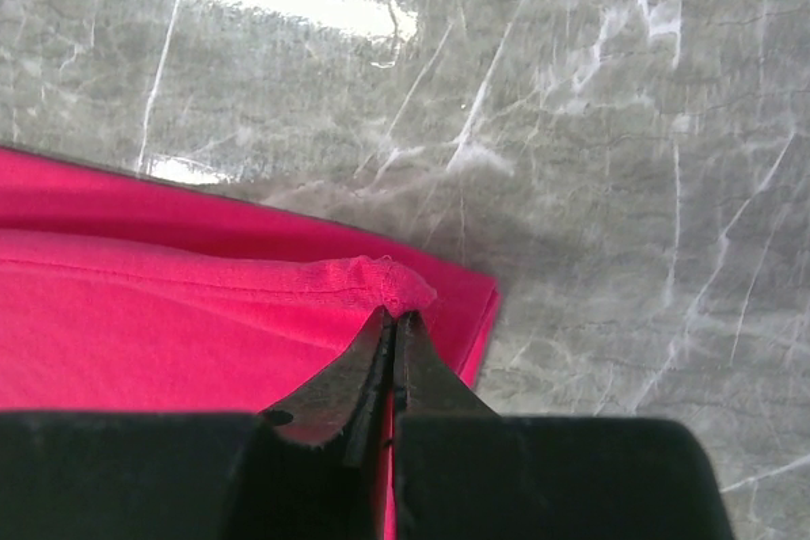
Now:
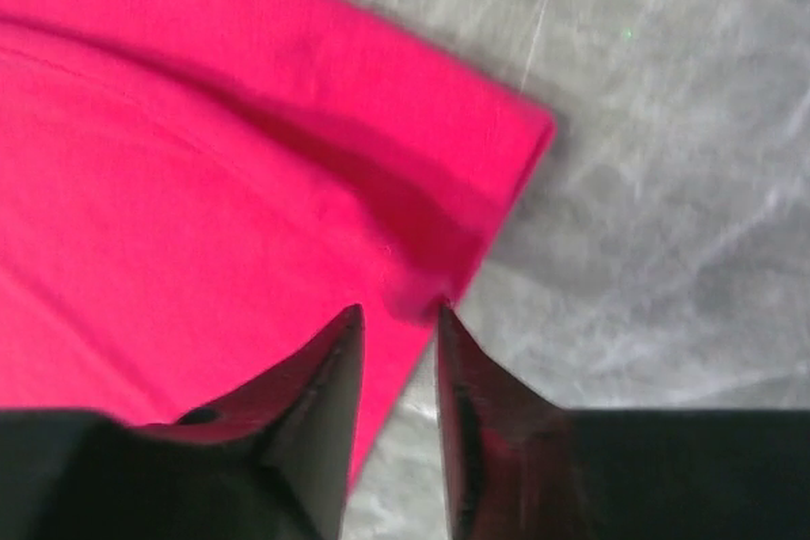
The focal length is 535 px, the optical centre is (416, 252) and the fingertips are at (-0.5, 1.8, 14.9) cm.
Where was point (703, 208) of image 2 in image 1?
[622, 362]
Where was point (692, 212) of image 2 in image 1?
[615, 366]
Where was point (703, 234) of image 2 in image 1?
[629, 381]
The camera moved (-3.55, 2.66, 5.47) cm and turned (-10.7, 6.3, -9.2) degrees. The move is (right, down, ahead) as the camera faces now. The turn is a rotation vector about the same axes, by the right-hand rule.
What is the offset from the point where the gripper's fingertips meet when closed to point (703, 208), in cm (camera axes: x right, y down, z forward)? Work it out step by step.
Match in image 1: (622, 362)
Lens distortion: small
Corrected for the turn = (622, 362) rotated by (10.7, -6.3, 9.2) degrees = (542, 284)
Shift in x = 542 - 703 = -161 px
Pixels from centre = 542 - 416 = 126 px
Depth = (focal length * move right - pixels from centre * move ahead) / shift = (535 * (-3.55) - 126 * 5.47) / (-161) = (-1899.25 - 689.22) / (-161) = -2588.47 / (-161) = 16.1 cm
Right of the camera = (x - centre x) * depth / focal length = (703 - 416) * 16.1 / 535 = 8.6 cm
Down from the camera = (y - centre y) * depth / focal length = (208 - 252) * 16.1 / 535 = -1.3 cm
From the fingertips = (right, down, depth) - fingertips = (8.6, -1.3, 16.1) - (-0.5, 1.8, 14.9) = (9.1, -3.1, 1.2) cm
Would the fingertips close on that exact spot? no
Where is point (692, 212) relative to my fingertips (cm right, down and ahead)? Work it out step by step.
Match in image 1: (615, 366)
Lens distortion: small
Corrected for the turn = (615, 366) rotated by (10.7, -6.3, 9.2) degrees = (535, 287)
Shift in x = 535 - 692 = -157 px
Pixels from centre = 535 - 416 = 119 px
Depth = (focal length * move right - pixels from centre * move ahead) / shift = (535 * (-3.55) - 119 * 5.47) / (-157) = (-1899.25 - 650.93) / (-157) = -2550.18 / (-157) = 16.2 cm
Right of the camera = (x - centre x) * depth / focal length = (692 - 416) * 16.2 / 535 = 8.4 cm
Down from the camera = (y - centre y) * depth / focal length = (212 - 252) * 16.2 / 535 = -1.2 cm
From the fingertips = (right, down, depth) - fingertips = (8.4, -1.2, 16.2) - (-0.5, 1.8, 14.9) = (8.9, -3.0, 1.3) cm
Would the fingertips close on that exact spot? no
